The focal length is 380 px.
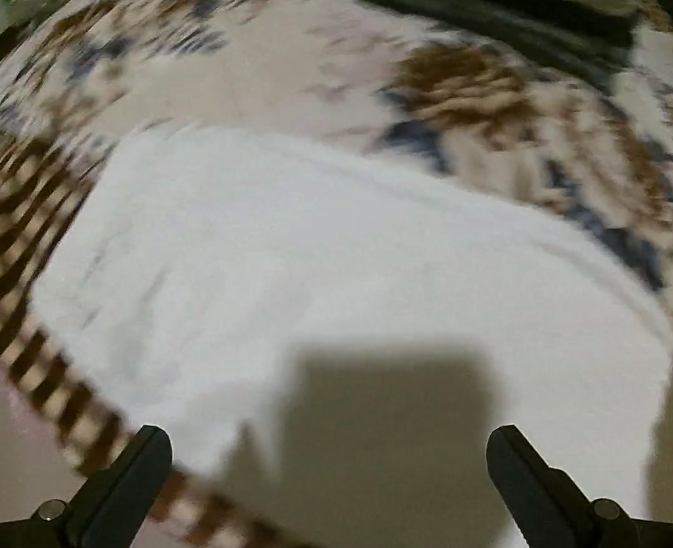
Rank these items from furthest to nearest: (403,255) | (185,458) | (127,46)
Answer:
(127,46), (403,255), (185,458)

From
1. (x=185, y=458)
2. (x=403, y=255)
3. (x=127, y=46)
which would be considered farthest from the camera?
(x=127, y=46)

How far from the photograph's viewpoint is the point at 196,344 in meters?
0.191

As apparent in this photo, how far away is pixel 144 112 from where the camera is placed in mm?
258

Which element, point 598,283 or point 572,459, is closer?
point 572,459

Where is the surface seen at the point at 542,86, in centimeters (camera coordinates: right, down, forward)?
(20.4, -19.3, 30.6)

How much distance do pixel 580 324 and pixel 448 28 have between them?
324 millimetres

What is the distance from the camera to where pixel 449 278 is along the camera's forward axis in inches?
8.46

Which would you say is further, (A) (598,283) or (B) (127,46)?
(B) (127,46)

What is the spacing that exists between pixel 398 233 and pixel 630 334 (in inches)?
7.22

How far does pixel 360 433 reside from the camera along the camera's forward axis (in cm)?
17.7

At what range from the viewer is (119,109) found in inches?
10.25

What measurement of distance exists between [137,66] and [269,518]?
37.9 cm

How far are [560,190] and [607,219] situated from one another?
0.049 meters

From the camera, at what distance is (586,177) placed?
0.261 meters

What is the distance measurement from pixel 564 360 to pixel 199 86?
0.333m

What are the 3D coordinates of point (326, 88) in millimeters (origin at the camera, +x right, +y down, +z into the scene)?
(-7, -147, 275)

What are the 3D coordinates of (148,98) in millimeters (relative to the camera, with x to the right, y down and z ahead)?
(-154, -151, 265)

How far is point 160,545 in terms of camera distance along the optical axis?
0.365m

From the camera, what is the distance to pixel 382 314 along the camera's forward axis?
0.666 ft

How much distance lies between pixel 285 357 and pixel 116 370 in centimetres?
10.1

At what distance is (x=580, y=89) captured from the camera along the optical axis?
12.40 inches

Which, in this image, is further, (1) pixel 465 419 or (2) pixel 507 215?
(2) pixel 507 215
